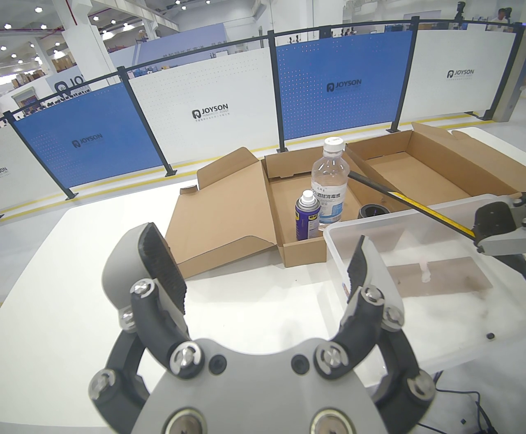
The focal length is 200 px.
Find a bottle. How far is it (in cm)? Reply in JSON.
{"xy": [331, 169], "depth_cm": 31.7}
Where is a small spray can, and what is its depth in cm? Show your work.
Position in the image: (307, 205)
Edges: (295, 215), (319, 215)
Size in pixels = 319 − 295 = 24 px
Physical size ≈ 4.0 cm
Depth = focal length × physical size ÷ size in pixels = 200 × 4.0 ÷ 24 = 33.3 cm
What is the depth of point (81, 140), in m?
2.167
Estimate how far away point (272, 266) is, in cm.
38.1
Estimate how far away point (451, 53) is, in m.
1.879
